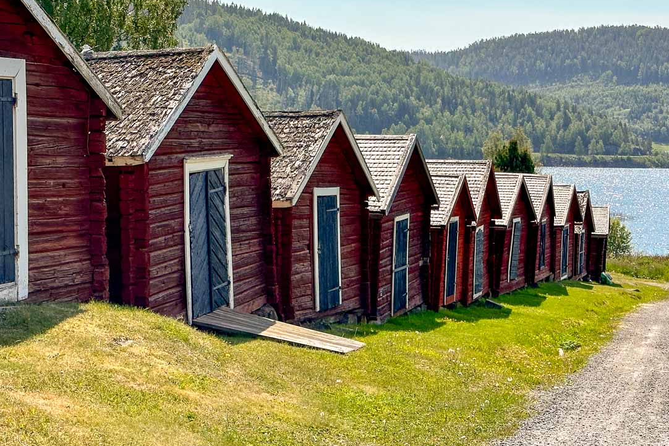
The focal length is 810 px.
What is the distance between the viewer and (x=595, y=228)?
53.6 m

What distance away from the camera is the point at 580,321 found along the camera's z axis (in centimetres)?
2819

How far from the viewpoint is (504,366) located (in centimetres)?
1704

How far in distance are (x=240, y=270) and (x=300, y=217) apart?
2.47 m

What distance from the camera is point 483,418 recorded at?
12.4 metres

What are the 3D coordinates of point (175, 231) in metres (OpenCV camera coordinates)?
(-2.94, 0.16, 15.06)

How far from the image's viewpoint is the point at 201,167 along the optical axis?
1567cm

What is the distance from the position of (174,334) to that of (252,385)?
1690 millimetres

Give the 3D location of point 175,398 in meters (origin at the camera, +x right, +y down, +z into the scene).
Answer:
(-1.97, 2.17, 10.13)

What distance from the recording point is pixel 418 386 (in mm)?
13748

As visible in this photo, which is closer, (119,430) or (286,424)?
(119,430)

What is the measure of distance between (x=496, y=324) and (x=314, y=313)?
21.4ft

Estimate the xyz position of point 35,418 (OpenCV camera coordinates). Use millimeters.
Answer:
(-3010, 1967, 8238)

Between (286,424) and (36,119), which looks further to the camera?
(36,119)

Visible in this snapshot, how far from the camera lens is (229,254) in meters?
16.6

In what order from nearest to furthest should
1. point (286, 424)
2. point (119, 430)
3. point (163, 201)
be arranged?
point (119, 430) → point (286, 424) → point (163, 201)

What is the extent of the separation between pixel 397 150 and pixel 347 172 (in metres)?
2.89

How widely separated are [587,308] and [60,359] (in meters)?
26.2

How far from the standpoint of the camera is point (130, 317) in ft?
41.5

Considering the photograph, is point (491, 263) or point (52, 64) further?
point (491, 263)

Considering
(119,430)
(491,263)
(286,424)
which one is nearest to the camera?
(119,430)

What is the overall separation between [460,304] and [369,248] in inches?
316

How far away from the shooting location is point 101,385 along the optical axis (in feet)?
31.9
